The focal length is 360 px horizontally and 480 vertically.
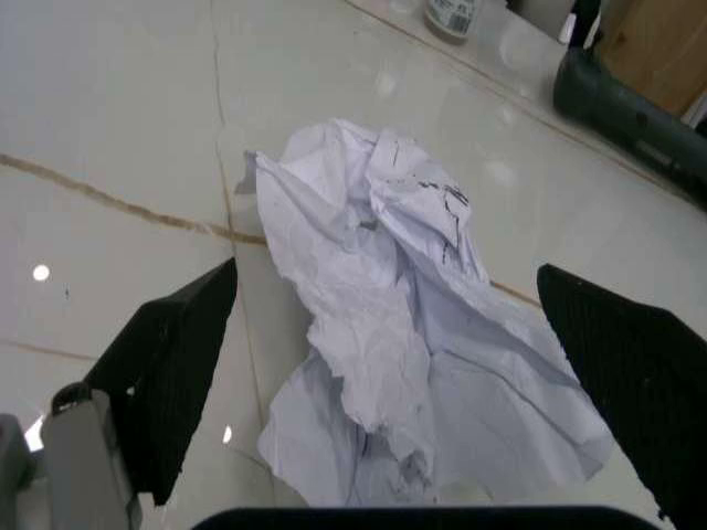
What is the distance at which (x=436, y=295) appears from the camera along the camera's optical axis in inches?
5.93

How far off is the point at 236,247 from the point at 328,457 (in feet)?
0.322

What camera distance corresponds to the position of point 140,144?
19.5cm

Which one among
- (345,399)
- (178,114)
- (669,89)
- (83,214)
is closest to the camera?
(345,399)

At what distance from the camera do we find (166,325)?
8.1 cm

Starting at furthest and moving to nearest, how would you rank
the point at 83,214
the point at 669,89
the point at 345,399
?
the point at 669,89 > the point at 83,214 > the point at 345,399

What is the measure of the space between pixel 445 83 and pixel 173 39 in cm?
22.8

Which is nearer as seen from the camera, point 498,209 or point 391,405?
point 391,405

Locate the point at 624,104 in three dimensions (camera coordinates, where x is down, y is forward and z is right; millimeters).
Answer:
(-122, 353, 274)

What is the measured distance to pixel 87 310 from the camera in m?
0.146

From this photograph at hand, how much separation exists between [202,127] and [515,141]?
0.258 m

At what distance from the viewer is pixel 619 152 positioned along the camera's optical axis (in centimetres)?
37.0

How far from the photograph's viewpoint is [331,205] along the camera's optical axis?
0.159 meters

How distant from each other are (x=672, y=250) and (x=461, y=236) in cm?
26.6

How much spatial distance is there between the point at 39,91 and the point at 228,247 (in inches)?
4.96

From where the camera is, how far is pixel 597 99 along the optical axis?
1.165ft

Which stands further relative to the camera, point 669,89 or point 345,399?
point 669,89

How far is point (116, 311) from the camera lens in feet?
0.488

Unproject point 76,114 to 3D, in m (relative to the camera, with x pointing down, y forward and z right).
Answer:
(-0.062, 0.193, -0.148)

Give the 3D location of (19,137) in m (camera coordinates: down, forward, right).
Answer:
(-0.048, 0.176, -0.163)

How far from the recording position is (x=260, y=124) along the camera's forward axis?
0.757 ft

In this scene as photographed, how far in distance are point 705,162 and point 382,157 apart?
37.3 centimetres

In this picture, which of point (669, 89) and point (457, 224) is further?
point (669, 89)
